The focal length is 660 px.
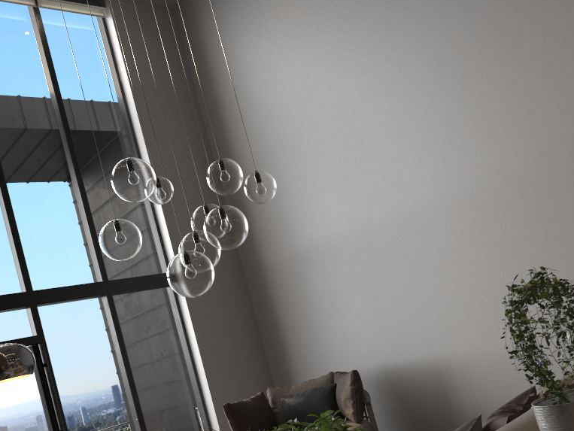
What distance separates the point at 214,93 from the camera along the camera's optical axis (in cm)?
865

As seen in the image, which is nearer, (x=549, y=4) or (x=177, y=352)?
(x=549, y=4)

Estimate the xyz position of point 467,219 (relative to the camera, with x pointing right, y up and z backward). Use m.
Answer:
(1.64, -0.04, -6.02)

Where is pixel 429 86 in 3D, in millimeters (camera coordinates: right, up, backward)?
(1312, 1167, -6279)

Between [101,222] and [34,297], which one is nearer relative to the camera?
[34,297]

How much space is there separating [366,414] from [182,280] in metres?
3.93

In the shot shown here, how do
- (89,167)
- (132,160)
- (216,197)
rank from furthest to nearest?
(216,197) > (89,167) > (132,160)

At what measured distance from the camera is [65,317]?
7.05 meters

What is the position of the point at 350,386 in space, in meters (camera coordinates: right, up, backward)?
(0.60, -1.63, -6.13)

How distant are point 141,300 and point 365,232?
2.76m

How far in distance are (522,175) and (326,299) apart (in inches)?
105

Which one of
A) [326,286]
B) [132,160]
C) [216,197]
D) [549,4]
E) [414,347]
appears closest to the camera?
[132,160]

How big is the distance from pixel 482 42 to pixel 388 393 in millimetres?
3499

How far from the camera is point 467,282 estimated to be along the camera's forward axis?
19.8 feet

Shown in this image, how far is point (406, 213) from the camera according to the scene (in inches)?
257

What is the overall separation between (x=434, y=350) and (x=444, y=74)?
2577 mm

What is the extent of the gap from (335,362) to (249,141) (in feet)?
9.44

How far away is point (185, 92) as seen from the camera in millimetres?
8831

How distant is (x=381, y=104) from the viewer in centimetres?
670

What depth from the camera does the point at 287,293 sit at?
7862 millimetres

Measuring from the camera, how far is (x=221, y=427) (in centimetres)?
747

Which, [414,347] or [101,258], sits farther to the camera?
[101,258]

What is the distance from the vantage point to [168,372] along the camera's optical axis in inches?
298
